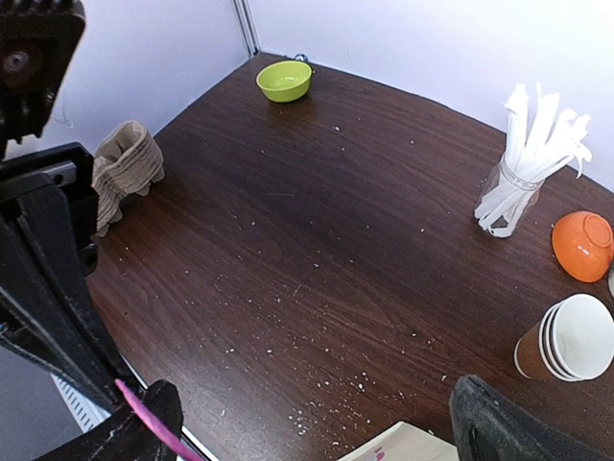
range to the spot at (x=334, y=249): 45.2 centimetres.
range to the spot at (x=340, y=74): 67.4 centimetres.
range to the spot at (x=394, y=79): 63.1 centimetres.
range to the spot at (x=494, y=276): 39.6 centimetres.
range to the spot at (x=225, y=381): 37.4 centimetres.
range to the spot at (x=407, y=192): 48.6 centimetres.
